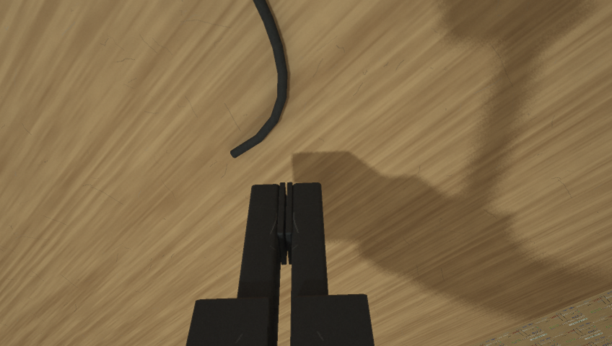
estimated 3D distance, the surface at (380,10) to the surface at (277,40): 4.1 centimeters
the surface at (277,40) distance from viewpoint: 15.2 centimeters
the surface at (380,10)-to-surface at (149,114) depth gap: 2.8 centimeters
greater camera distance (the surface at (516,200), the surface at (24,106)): The surface at (516,200)
